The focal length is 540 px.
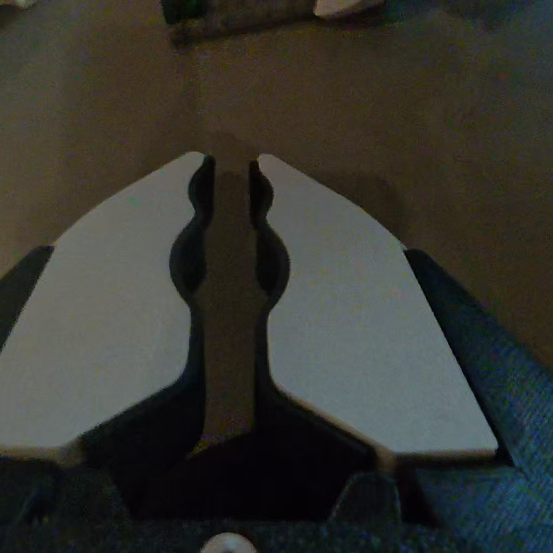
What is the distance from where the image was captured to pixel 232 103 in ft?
0.62

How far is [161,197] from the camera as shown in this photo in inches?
4.13

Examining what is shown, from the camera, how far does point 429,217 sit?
0.18m

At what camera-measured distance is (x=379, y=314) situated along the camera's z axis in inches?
3.36

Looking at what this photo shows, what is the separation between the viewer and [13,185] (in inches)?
7.15

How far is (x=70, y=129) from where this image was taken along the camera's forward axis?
18.6cm

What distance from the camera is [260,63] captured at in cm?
19.1
